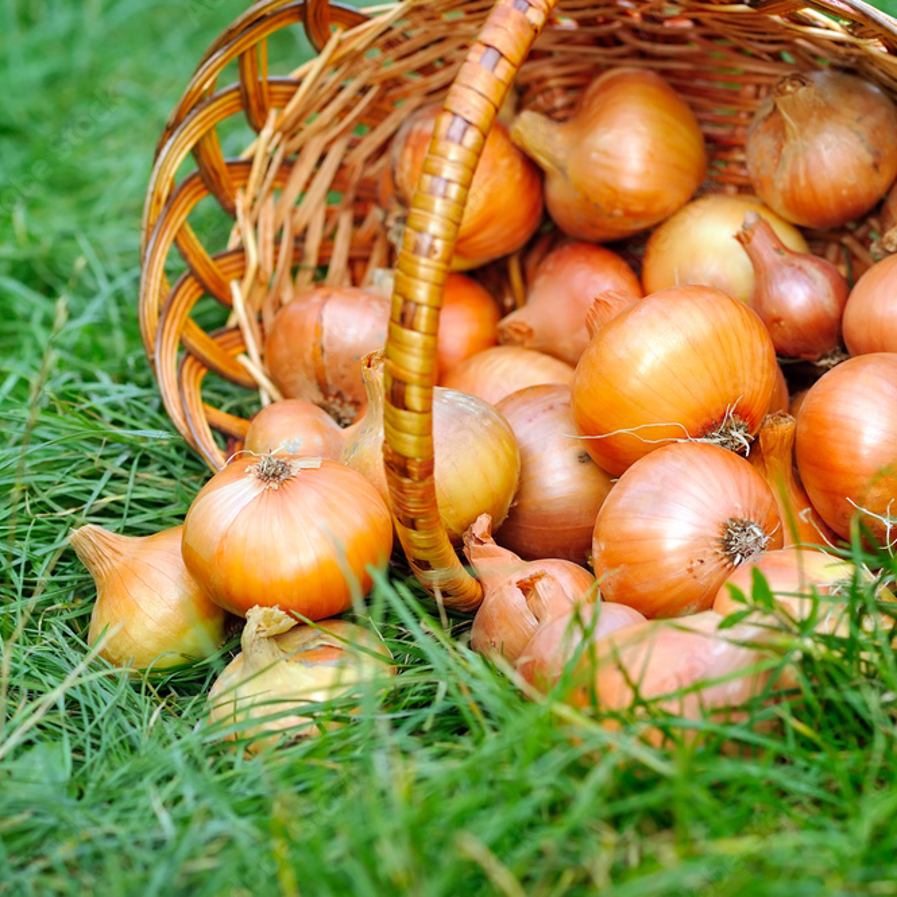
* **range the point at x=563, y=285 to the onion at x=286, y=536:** 0.194 metres
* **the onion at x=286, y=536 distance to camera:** 0.460 metres
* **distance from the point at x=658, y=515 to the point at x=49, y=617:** 0.243 metres
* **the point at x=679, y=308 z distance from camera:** 0.484 metres
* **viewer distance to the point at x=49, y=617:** 0.519 metres
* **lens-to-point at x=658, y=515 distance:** 0.462 metres
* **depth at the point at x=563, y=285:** 0.596 metres
